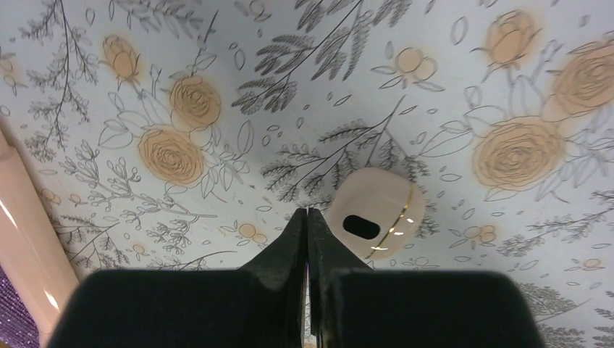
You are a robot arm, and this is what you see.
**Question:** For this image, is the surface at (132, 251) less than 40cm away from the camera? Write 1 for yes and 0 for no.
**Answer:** 1

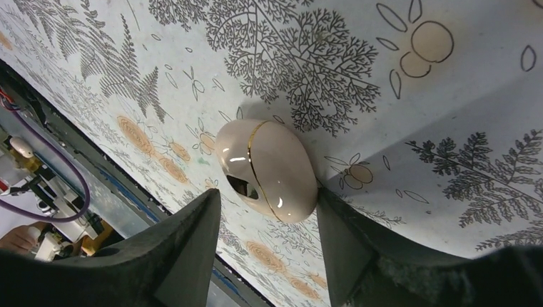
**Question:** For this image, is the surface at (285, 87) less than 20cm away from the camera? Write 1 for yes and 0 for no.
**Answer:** 1

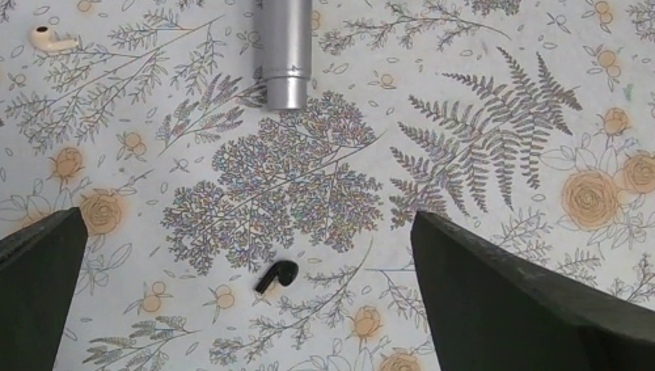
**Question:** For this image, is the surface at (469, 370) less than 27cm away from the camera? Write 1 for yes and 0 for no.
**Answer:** 1

